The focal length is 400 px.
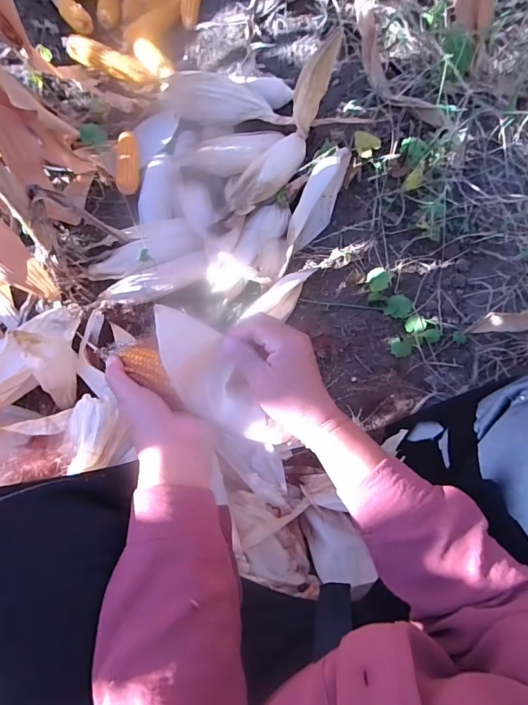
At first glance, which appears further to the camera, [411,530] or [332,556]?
[332,556]

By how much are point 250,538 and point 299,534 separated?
118mm

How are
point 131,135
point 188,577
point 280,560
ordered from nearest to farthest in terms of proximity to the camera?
point 188,577
point 280,560
point 131,135

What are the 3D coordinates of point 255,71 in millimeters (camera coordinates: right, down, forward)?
(-17, -604, 865)

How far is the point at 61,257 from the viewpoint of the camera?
0.67 meters

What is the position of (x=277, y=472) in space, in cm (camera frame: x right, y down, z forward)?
(2.2, 19.7, 66.3)

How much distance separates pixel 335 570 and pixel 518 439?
0.39 m

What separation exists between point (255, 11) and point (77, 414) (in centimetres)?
91.8

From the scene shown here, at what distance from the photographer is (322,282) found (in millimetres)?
785

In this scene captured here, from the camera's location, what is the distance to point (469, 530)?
0.33 metres

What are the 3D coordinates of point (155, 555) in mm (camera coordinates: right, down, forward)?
(-85, 159, 314)

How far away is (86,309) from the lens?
738mm

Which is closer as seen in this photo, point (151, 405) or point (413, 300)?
point (151, 405)

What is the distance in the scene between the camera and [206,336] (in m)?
0.37

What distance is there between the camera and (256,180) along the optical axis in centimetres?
74.0

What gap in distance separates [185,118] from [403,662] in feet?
3.13

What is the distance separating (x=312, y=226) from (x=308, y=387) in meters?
0.52

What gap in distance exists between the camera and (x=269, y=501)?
2.030ft

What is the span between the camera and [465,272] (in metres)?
0.73

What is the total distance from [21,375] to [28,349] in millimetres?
114

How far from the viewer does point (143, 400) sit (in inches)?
14.69

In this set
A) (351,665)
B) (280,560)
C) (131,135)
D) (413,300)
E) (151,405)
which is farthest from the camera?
(131,135)

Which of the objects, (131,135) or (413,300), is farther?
(131,135)
